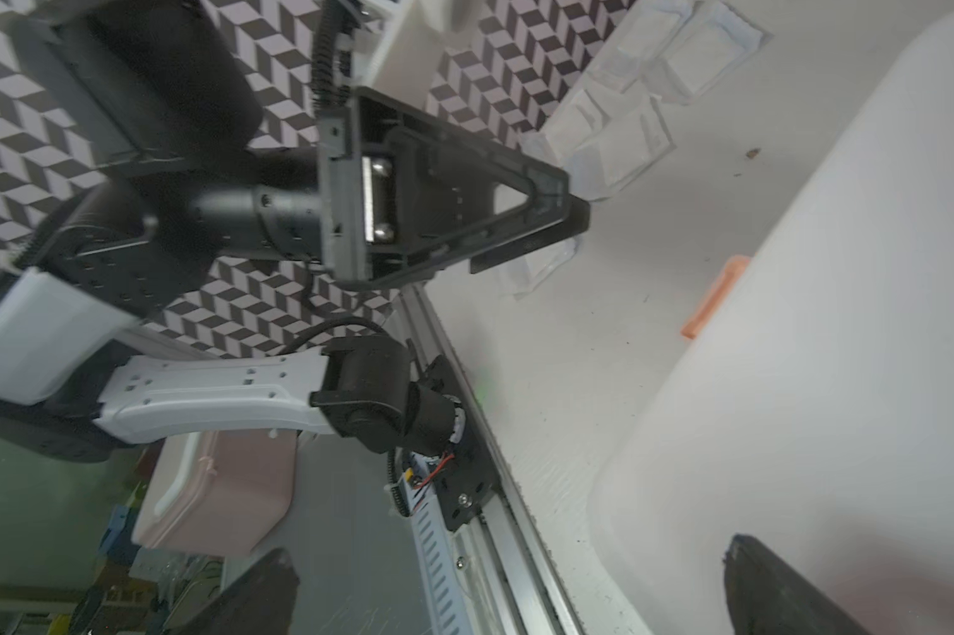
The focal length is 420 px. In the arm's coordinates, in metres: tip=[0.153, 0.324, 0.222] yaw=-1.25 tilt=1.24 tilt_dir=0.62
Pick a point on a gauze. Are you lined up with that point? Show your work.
Gauze: pixel (627, 145)
Going straight down, the gripper lands at: (748, 632)
Error right in the picture ≈ 0.027 m (measured parallel to the ground, though from here the point appears left of the landing spot)
Error up in the picture ≈ 0.392 m
Picture right, in the arm's axes = (cos(yaw), sin(yaw)) = (cos(-1.25), sin(-1.25)) = (0.315, -0.949)
Picture up, in the arm's axes = (-sin(yaw), cos(yaw)) = (0.949, 0.315)
Move = error right × picture right + error up × picture up = 0.027 × (0.315, -0.949) + 0.392 × (0.949, 0.315) = (0.381, 0.098) m
Target = tip + move = (0.153, 0.324) + (0.381, 0.098) = (0.534, 0.422) m
Length of the move = √(0.381² + 0.098²) = 0.393 m
Lined up (within 0.02 m)? 0.393 ≥ 0.02, so no
